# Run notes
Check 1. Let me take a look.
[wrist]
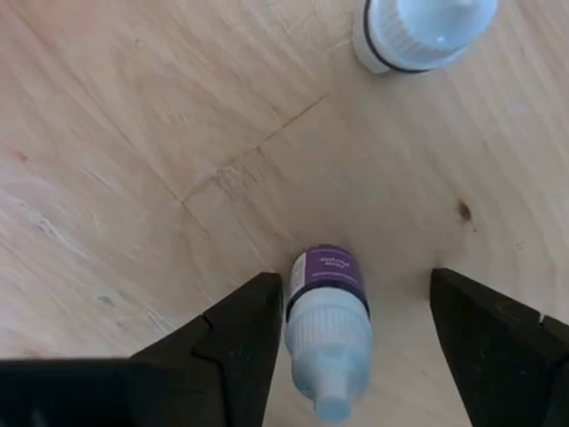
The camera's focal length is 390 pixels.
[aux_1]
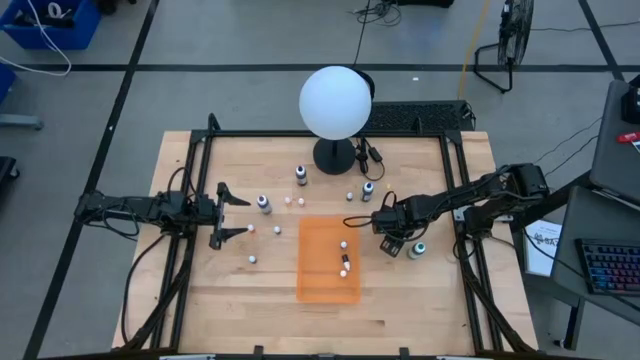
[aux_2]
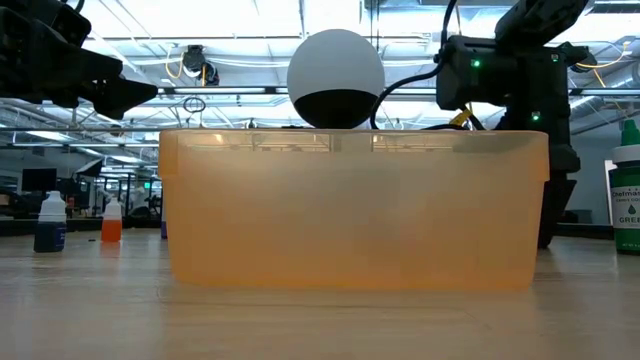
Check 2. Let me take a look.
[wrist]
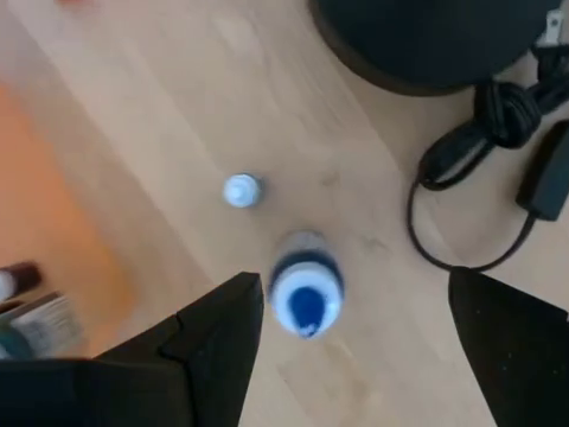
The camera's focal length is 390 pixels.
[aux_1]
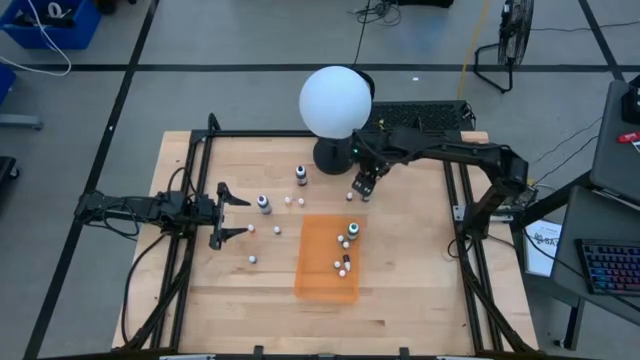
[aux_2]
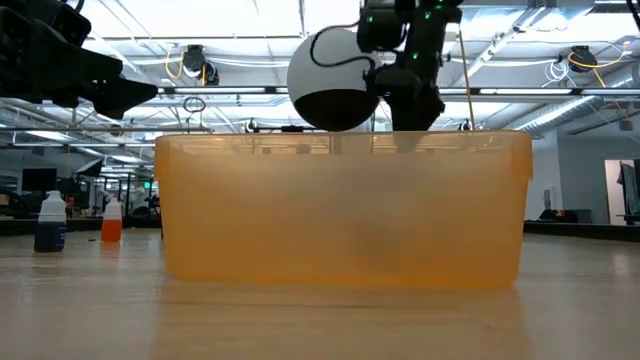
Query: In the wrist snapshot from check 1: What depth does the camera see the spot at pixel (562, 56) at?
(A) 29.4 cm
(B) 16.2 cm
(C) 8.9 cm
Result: C
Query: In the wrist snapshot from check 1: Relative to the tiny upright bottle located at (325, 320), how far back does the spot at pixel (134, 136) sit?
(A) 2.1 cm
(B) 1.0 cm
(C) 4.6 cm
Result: A
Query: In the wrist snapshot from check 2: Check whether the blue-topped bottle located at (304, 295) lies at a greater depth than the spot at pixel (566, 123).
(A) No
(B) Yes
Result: A
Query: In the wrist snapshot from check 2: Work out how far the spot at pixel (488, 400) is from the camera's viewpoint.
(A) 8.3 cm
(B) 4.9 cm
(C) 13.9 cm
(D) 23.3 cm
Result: A
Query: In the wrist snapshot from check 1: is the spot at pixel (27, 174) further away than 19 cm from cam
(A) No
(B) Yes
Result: A
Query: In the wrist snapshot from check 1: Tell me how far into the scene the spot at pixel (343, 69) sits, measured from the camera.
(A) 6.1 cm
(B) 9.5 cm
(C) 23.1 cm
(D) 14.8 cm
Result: B
